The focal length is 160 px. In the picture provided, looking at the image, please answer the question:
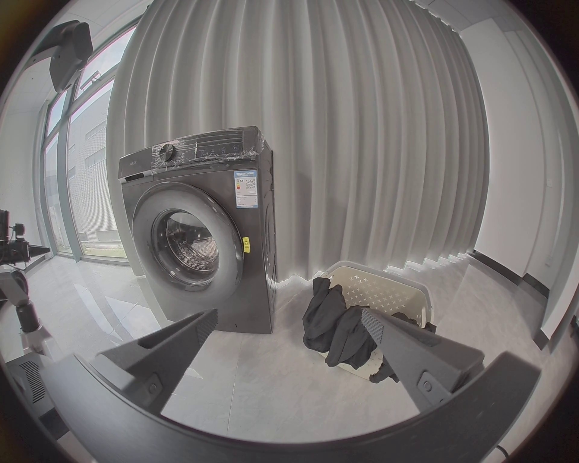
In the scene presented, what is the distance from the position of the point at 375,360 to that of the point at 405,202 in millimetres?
1016

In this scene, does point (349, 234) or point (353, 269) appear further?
point (349, 234)

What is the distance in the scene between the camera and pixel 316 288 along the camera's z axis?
0.45 metres

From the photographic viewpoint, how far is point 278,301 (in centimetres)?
88.6

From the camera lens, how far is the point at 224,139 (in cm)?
39.2

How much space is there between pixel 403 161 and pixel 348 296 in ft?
2.98

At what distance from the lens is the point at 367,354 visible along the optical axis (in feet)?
1.12

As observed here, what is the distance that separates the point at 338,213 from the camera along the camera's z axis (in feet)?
3.12

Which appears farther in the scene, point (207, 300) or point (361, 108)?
point (361, 108)

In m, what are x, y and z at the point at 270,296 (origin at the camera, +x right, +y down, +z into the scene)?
(-0.079, 0.271, 0.618)

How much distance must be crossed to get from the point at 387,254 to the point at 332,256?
440 millimetres

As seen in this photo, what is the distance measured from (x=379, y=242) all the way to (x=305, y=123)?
91.9 centimetres

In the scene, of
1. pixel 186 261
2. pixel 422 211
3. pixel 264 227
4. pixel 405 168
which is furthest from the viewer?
pixel 422 211

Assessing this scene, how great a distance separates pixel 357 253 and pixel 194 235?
100.3 centimetres

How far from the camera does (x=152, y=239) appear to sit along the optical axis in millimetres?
480

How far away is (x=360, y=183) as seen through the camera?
921mm

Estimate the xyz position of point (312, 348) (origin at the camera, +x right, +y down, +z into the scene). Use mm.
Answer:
(77, 399, 458)

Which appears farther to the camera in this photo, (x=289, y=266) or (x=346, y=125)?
(x=289, y=266)

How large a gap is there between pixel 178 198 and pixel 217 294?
355mm

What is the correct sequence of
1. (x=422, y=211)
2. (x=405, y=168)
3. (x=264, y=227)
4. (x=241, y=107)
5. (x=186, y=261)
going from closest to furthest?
1. (x=264, y=227)
2. (x=186, y=261)
3. (x=241, y=107)
4. (x=405, y=168)
5. (x=422, y=211)

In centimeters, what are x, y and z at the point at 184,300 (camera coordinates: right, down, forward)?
(-44.8, 29.5, 55.8)

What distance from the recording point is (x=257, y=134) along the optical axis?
397 mm

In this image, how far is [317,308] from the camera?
0.43 m
